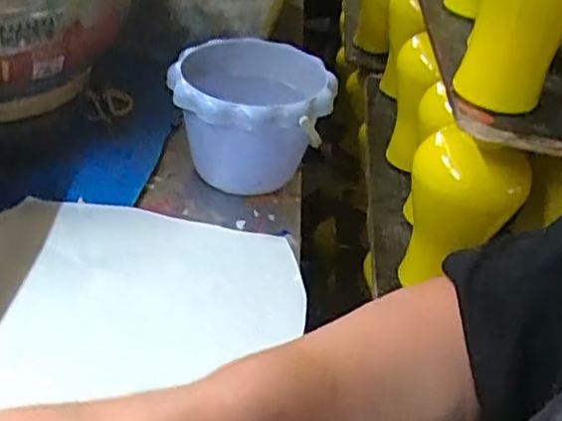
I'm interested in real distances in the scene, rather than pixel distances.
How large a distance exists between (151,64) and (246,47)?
166 mm

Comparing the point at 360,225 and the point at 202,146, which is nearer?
the point at 202,146

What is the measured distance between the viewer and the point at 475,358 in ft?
1.195

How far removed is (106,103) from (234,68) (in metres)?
0.150

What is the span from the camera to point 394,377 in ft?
1.032

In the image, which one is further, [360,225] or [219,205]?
[360,225]

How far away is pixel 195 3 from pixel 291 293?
0.428m

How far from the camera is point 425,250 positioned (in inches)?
24.27

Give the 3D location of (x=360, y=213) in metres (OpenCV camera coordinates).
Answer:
(0.155, 0.007, 1.281)

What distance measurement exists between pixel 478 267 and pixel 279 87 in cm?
40.1

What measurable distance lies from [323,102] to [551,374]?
33.6 centimetres

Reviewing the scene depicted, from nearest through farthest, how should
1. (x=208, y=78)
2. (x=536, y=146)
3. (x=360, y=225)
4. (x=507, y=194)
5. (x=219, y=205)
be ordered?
(x=536, y=146) < (x=507, y=194) < (x=219, y=205) < (x=208, y=78) < (x=360, y=225)

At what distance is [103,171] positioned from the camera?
2.169 ft

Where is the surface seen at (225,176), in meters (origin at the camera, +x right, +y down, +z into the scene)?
(-0.056, -0.034, 0.648)

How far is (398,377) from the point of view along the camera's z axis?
316 millimetres

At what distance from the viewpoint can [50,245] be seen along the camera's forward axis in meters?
0.557

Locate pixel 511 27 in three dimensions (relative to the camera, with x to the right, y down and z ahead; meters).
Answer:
(0.191, -0.153, 0.552)

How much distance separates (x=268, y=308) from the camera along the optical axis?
55.3cm

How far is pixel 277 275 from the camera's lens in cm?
57.6

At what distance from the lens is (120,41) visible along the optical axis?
0.747 metres

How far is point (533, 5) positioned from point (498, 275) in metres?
0.291

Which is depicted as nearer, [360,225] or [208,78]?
[208,78]

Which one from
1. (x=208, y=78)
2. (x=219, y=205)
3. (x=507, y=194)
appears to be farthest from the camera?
(x=208, y=78)
